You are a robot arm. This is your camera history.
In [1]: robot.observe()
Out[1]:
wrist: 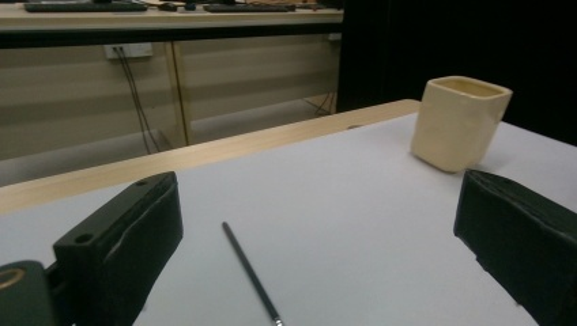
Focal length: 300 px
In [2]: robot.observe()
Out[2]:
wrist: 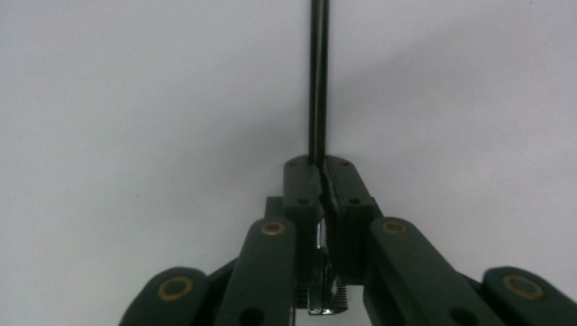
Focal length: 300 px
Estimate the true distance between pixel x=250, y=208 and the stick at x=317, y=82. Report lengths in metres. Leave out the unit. 0.05
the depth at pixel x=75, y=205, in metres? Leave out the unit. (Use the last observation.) 0.11
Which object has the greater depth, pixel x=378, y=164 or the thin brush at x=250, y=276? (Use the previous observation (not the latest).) pixel x=378, y=164
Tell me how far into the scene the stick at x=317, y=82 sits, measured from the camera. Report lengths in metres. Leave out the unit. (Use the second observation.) 0.10
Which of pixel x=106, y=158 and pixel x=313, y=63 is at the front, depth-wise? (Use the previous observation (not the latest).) pixel x=106, y=158
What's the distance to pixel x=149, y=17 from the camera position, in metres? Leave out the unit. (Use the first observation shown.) 1.09
